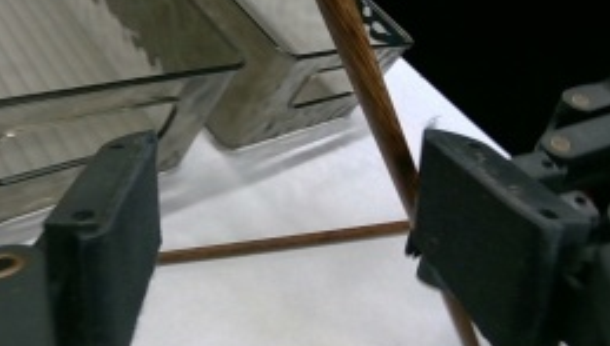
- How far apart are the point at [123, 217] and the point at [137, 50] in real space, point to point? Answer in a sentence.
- The estimated distance from the point at [137, 50] to the point at [123, 217] is 9.0 inches.
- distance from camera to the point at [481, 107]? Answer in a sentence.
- Seen from the camera, the point at [481, 107] lies at a depth of 45.9 inches.
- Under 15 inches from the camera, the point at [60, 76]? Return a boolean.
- true
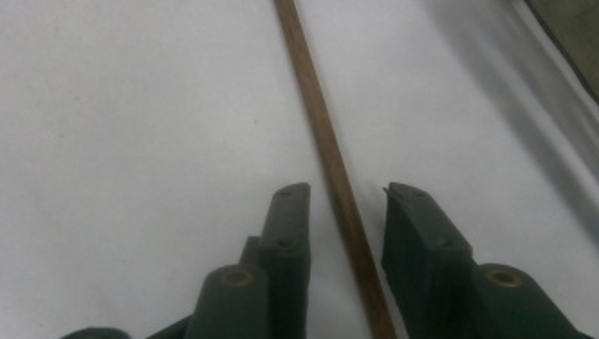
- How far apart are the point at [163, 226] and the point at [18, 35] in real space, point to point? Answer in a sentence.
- The estimated distance from the point at [18, 35] to the point at [163, 226] is 2.9 inches.
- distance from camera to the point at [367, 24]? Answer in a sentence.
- Seen from the camera, the point at [367, 24] lies at a depth of 4.7 inches.
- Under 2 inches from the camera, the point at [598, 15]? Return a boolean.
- false
